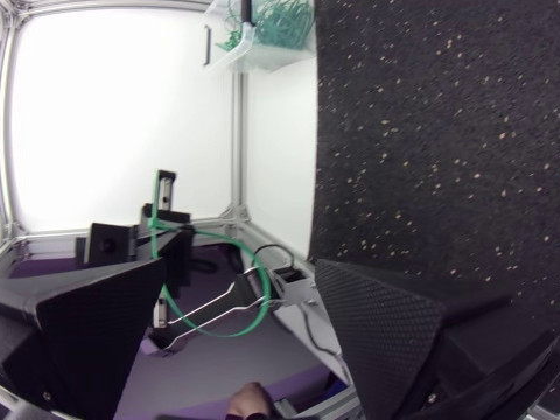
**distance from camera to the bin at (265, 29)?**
15.6 inches

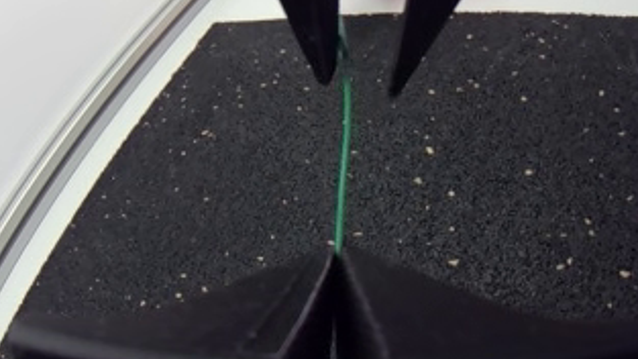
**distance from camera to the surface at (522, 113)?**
12.0 inches

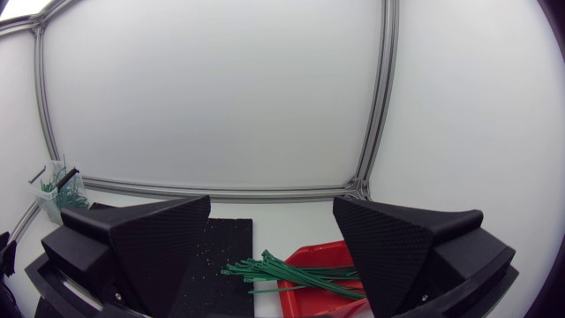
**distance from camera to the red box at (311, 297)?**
13.5 inches

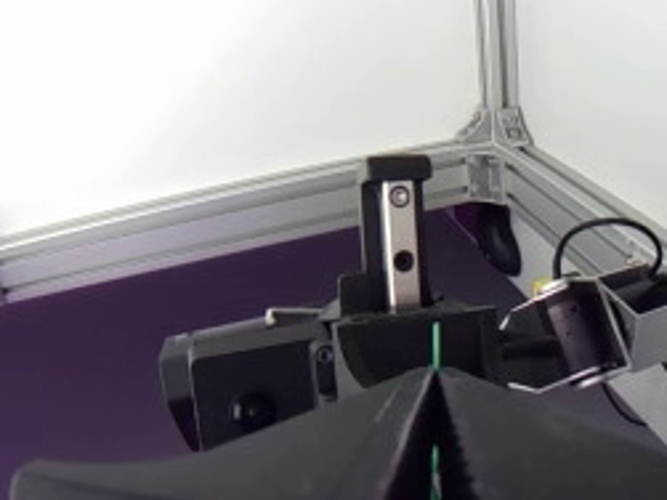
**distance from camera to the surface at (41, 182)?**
27.9 inches

